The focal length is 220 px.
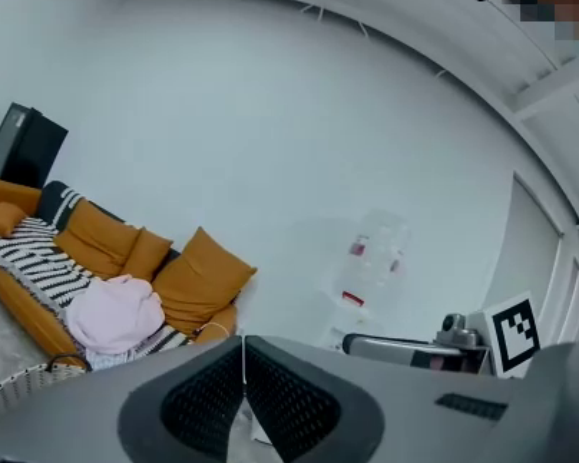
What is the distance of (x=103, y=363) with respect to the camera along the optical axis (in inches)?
17.43

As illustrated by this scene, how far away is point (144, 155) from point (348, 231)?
53.43 inches

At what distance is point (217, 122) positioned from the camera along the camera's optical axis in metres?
1.21

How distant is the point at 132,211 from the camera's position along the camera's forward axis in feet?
3.65

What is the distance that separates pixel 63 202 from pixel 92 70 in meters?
1.20

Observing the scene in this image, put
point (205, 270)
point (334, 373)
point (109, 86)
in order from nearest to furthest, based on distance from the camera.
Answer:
point (334, 373) < point (205, 270) < point (109, 86)

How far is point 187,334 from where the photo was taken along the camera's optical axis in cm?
86.8

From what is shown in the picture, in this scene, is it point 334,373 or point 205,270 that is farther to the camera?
point 205,270

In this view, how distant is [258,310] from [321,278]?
39.8 cm

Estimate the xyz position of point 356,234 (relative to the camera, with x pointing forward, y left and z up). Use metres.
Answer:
(1.256, -0.383, -0.016)

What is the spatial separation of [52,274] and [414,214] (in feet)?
6.49

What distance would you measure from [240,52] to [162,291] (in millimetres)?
1656

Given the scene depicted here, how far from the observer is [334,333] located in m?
0.91

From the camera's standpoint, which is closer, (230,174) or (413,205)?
(230,174)

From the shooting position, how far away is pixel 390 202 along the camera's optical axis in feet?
4.30

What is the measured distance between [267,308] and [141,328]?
2.269 feet

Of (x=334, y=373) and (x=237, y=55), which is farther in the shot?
(x=237, y=55)

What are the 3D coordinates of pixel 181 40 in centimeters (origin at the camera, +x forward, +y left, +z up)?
(120.4, 75.2, 149.8)

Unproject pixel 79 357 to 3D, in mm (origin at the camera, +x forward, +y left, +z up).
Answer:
(342, 517, -336)

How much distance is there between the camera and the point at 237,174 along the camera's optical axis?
120.6 cm

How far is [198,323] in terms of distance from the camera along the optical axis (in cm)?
91.0

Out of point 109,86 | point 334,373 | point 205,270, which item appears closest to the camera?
point 334,373

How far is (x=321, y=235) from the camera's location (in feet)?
4.08
